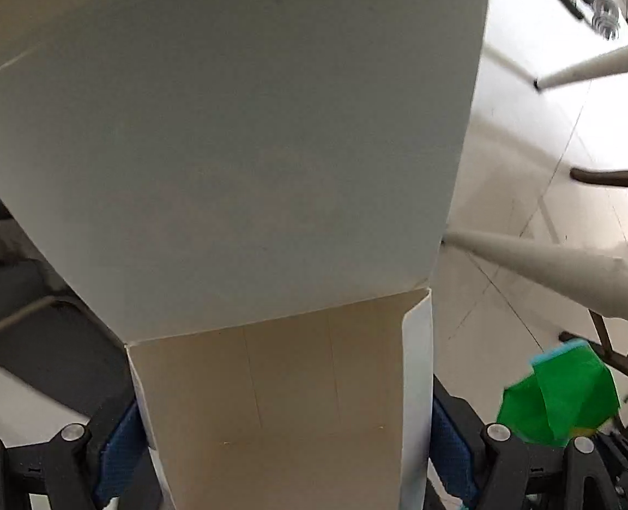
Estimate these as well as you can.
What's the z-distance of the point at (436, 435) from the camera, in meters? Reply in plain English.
The point at (436, 435) lies at roughly 0.083 m from the camera.

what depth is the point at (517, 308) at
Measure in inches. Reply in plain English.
The point at (517, 308) appears at a camera distance of 29.5 in.

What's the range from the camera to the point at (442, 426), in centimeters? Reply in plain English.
Seen from the camera, the point at (442, 426) lies at a depth of 8.0 cm.

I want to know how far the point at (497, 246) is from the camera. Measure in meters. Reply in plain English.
The point at (497, 246) sits 0.469 m from the camera.

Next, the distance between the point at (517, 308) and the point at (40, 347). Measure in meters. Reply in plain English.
The point at (517, 308) and the point at (40, 347) are 1.047 m apart.

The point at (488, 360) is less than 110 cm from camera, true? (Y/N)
Y

